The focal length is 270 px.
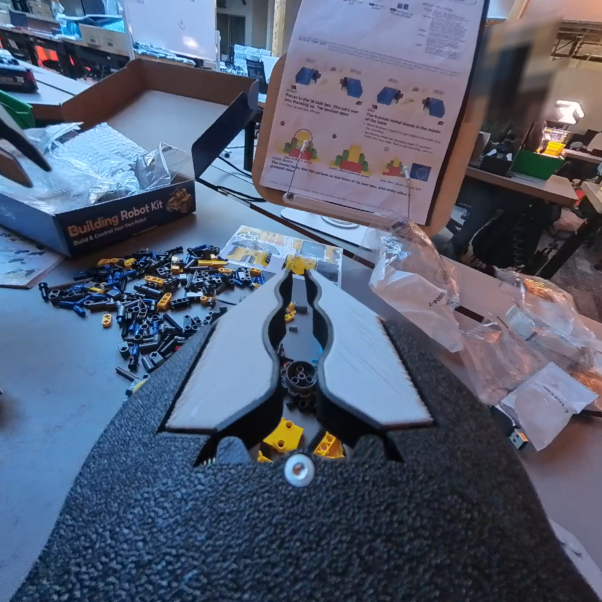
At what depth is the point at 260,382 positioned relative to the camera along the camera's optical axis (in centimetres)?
7.4

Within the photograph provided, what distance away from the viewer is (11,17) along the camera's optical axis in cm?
357.9

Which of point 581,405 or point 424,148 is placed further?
point 424,148

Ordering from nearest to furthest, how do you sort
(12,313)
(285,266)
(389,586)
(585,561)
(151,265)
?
(389,586) → (585,561) → (12,313) → (151,265) → (285,266)

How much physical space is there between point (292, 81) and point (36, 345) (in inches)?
19.00

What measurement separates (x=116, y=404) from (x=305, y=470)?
0.228 metres

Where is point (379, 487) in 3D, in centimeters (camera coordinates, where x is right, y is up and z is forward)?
(1.5, -3.4, 5.0)

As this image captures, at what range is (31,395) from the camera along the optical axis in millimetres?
212

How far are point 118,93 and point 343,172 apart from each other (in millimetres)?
552

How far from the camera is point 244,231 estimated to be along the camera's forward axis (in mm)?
478

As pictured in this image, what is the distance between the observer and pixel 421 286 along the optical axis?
302 millimetres

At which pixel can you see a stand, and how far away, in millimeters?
[363,101], 421 millimeters

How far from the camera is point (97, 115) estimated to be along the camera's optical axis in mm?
566

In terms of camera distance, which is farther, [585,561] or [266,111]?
[266,111]

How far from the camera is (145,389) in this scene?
0.237ft

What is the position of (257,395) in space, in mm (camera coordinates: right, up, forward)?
(-11, -25, 71)

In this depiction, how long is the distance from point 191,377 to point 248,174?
75.1 centimetres

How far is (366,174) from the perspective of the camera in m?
0.437
